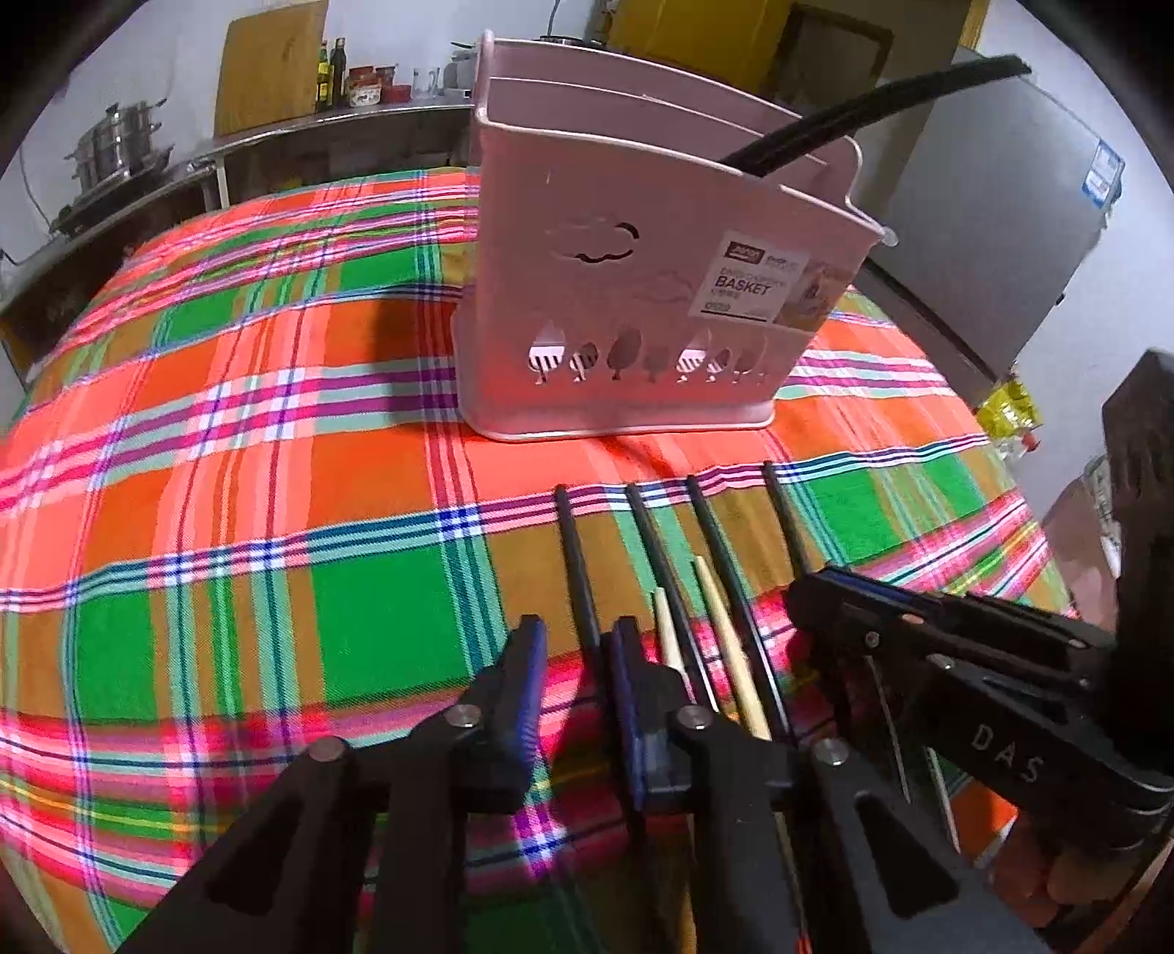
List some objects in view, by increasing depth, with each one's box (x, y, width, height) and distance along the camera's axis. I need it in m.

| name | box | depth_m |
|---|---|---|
| pink plastic basket | [453, 34, 429, 406] | 0.122 |
| black chopstick | [685, 476, 111, 268] | 0.122 |
| light wooden chopstick | [693, 554, 116, 394] | 0.122 |
| black chopstick | [625, 484, 94, 226] | 0.127 |
| black chopstick | [554, 484, 48, 196] | 0.132 |
| black chopstick | [762, 461, 50, 117] | 0.157 |

